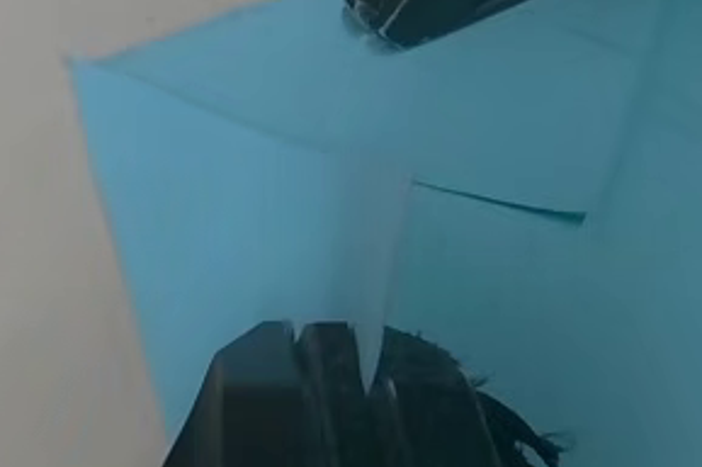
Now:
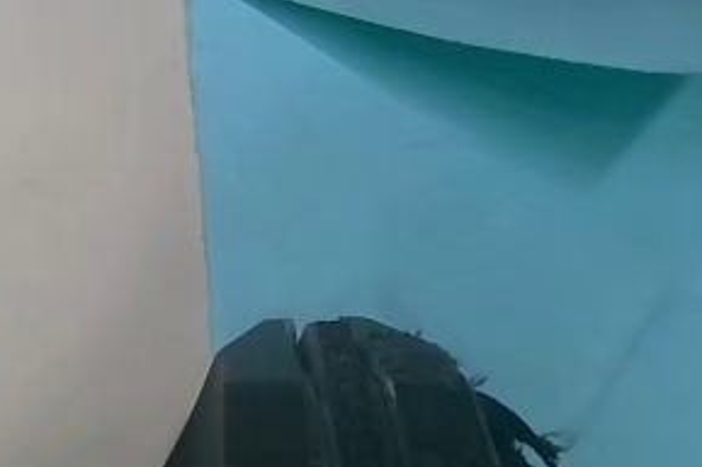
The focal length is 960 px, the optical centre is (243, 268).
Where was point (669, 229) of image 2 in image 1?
[511, 229]
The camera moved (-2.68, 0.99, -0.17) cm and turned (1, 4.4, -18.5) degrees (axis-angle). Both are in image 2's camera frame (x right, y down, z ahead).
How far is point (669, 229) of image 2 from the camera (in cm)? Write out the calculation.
Same point in image 1: (511, 229)
Lens distortion: small
Without the rotation = (511, 229) rotated by (-1, -4.4, 18.5) degrees = (430, 320)
Disparity in x = 430 - 669 = -239 px
Pixels from centre = 430 - 243 = 187 px
Depth = (focal length * move right - pixels from centre * move ahead) / disparity = (960 * (-2.68) - 187 * (-0.17)) / (-239) = (-2572.8 - (-31.79)) / (-239) = -2541.01 / (-239) = 10.6 cm
